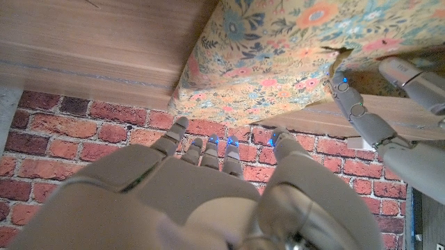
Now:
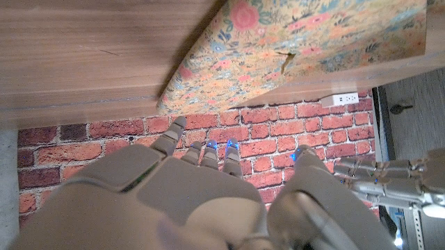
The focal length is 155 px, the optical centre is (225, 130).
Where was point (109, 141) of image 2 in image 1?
[106, 124]
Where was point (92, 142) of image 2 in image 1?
[89, 121]
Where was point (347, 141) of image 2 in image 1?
[371, 195]
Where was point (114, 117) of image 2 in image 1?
[118, 100]
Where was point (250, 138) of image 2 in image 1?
[257, 161]
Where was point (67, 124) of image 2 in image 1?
[70, 96]
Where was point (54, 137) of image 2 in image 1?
[54, 106]
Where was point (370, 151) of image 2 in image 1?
[399, 215]
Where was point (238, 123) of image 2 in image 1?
[247, 141]
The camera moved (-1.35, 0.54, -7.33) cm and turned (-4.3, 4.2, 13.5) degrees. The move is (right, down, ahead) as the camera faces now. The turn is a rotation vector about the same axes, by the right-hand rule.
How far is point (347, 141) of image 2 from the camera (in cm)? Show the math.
In image 1: (371, 195)
Lens distortion: small, but non-square pixels can throw off triangulation
Depth ~ 79.4 cm
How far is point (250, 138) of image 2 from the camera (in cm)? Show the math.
In image 1: (257, 161)
Lens distortion: small
Corrected for the turn = (257, 161) rotated by (4.3, -4.2, -13.5) degrees = (250, 142)
Shift in y = 142 - 138 = 4 px, too small to triangulate
Depth ~ 69.4 cm
